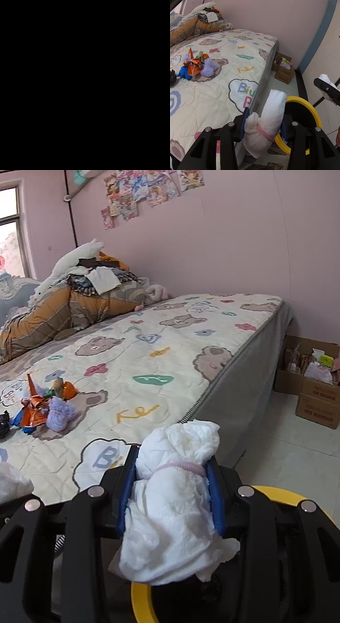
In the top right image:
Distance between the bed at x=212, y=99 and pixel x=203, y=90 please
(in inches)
2.1 inches.
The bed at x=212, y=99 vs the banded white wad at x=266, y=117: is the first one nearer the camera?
No.
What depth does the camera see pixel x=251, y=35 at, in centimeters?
105.4 centimeters.
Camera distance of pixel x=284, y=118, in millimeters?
82 millimeters.
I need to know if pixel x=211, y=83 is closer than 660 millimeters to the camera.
Yes.
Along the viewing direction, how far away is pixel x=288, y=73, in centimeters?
120.7 centimeters.
